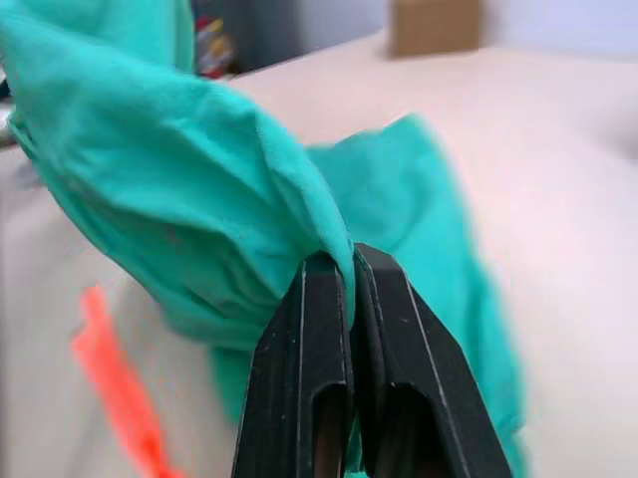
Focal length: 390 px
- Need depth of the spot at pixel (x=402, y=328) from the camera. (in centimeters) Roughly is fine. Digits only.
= 6
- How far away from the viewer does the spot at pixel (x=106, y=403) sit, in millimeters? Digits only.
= 234
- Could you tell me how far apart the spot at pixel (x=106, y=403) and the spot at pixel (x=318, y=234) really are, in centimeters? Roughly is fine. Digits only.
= 22
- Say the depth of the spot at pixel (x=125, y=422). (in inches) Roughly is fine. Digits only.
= 9
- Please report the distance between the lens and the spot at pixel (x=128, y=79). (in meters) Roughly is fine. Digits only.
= 0.10
